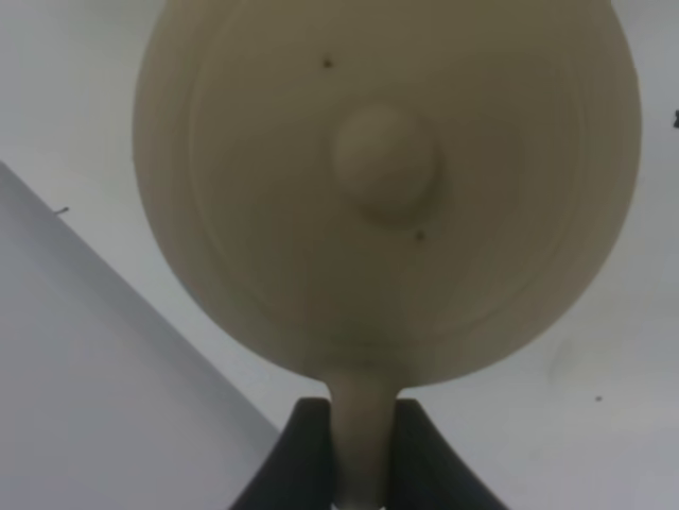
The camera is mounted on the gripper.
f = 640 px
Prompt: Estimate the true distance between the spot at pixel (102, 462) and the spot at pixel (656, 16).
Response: about 32.2cm

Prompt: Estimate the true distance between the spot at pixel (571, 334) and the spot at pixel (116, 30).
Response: about 21.1cm

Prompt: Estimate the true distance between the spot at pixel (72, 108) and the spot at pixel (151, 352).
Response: about 13.2cm

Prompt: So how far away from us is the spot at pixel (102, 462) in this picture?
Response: about 34.5cm

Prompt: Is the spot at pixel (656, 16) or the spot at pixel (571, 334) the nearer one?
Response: the spot at pixel (656, 16)

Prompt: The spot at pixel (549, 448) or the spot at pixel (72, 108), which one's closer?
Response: the spot at pixel (72, 108)

